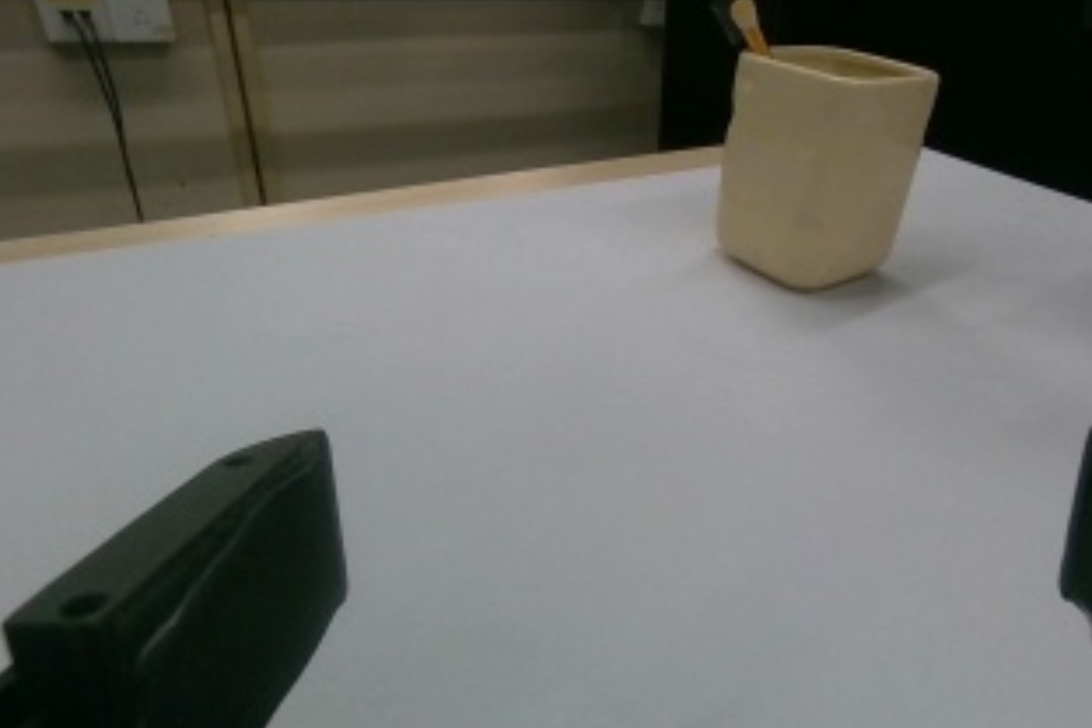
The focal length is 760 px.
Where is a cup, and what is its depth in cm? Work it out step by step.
Pixel: (824, 159)
Edge pixels: (727, 149), (908, 188)
Span in the image = sqrt((908 - 727)^2 + (188 - 149)^2) = 185 px
Physical span ≈ 9.8 cm
Depth = focal length * physical span / span in the image = 760 * 9.8 / 185 = 40.3 cm
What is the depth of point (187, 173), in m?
1.335
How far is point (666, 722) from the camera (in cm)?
18.9
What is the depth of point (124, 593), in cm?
5.6
